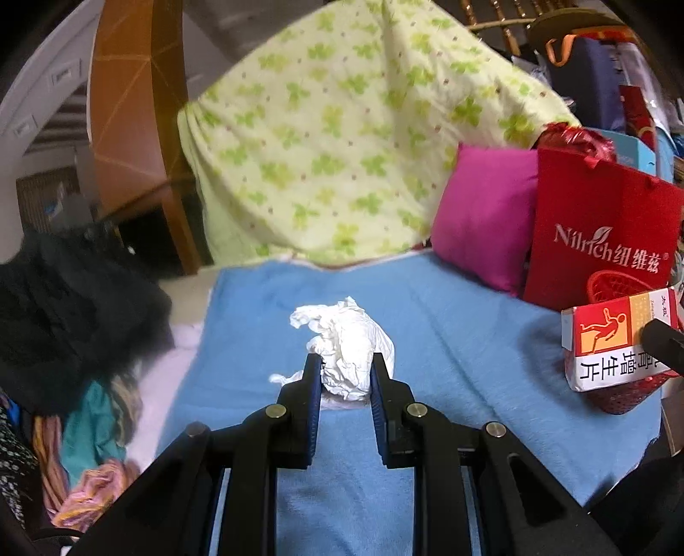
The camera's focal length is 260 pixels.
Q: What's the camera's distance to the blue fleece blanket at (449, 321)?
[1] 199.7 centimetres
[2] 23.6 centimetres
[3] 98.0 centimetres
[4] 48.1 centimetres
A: [4]
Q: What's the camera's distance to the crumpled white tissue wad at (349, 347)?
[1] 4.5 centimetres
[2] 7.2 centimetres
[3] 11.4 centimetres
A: [3]
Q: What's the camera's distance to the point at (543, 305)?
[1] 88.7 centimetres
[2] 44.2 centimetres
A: [2]
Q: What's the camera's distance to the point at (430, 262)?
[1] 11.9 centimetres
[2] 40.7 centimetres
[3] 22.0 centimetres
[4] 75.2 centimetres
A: [4]
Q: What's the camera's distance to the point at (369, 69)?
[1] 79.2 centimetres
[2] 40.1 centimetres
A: [1]
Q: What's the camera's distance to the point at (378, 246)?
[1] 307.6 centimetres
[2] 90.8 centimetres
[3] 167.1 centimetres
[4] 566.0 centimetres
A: [2]
